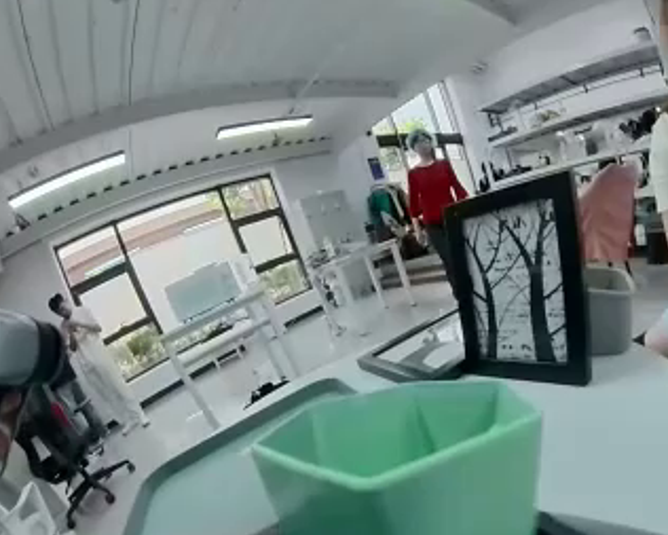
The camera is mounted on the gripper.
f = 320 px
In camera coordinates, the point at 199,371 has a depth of 418.6 centimeters.
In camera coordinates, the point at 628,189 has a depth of 135.3 centimeters.
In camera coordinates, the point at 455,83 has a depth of 449.3 centimeters.
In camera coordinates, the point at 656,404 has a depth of 11.7 centimeters.
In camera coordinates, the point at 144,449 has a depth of 244.6 centimeters.
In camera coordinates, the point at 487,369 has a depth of 24.2 centimeters.
